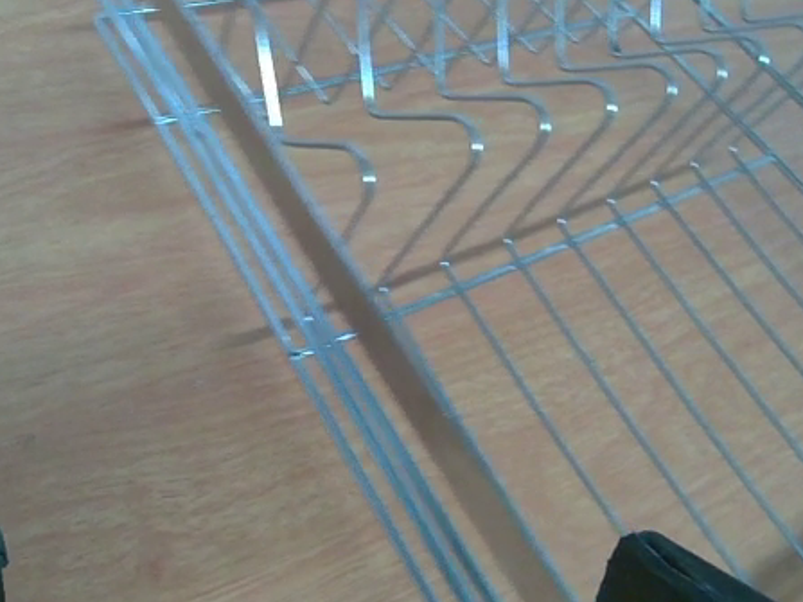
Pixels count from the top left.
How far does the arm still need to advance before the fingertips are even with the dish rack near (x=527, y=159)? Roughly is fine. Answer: Approx. 24 cm.
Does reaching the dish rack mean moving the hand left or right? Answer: Right.
